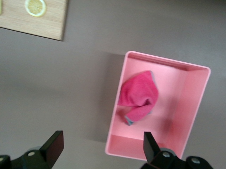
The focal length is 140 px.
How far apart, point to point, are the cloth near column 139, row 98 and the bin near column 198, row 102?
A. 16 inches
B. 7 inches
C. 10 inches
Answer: B. 7 inches
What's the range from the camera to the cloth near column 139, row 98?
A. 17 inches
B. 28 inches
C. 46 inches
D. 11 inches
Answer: A. 17 inches
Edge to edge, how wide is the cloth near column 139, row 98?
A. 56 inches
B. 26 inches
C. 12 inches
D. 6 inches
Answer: D. 6 inches
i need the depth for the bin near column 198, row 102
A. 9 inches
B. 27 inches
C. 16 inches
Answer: C. 16 inches
